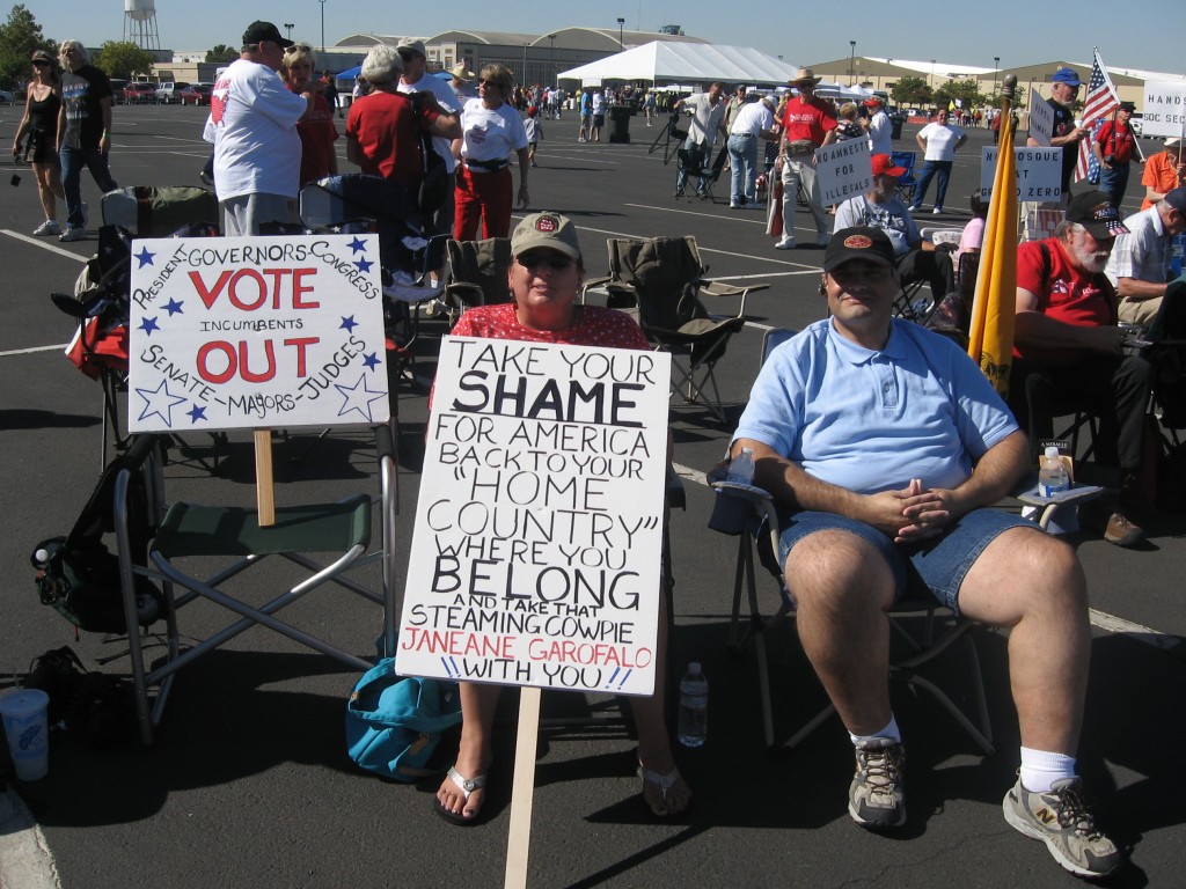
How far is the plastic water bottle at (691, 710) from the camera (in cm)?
336.1
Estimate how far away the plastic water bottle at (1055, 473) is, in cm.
362.7
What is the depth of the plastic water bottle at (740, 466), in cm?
336.1
